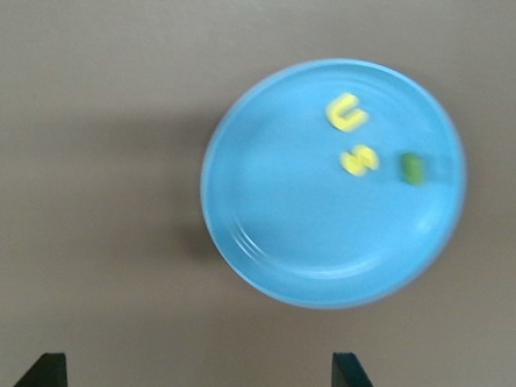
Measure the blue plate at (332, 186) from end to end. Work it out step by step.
Actual span ≈ 19.8 cm
Opposite edges: (201, 183), (464, 183)
Span in pixels = 464 - 201 = 263 px
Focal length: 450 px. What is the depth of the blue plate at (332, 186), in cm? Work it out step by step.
Depth = focal length · actual span / span in pixels = 450 · 19.8 / 263 = 33.9 cm
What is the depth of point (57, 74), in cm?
33.5
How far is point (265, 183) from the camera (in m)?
0.352
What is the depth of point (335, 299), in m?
0.368
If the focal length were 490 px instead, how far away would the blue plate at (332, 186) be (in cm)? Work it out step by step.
Depth = focal length · actual span / span in pixels = 490 · 19.8 / 263 = 36.9 cm
